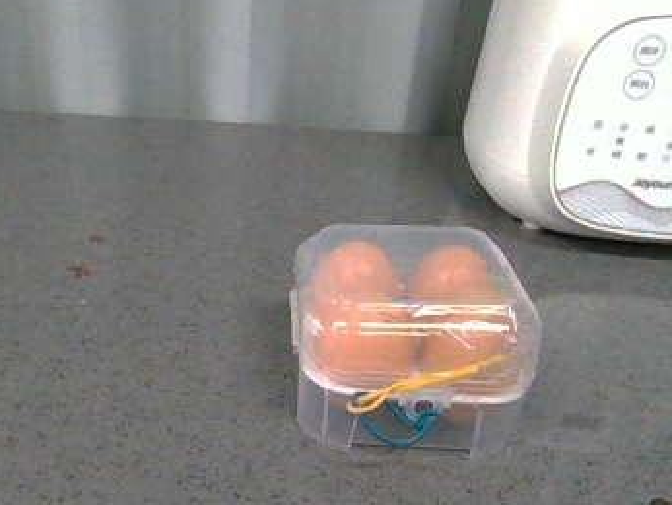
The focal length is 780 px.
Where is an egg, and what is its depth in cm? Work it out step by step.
Pixel: (356, 274)
Endpoints: (315, 270), (395, 270)
Size in pixels = 395 - 315 = 80 px
True size ~ 3.7 cm
Depth = focal length * true size / size in pixels = 780 * 3.7 / 80 = 36.1 cm
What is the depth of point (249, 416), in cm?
35.1
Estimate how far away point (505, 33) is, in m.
0.513
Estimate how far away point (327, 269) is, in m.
0.351
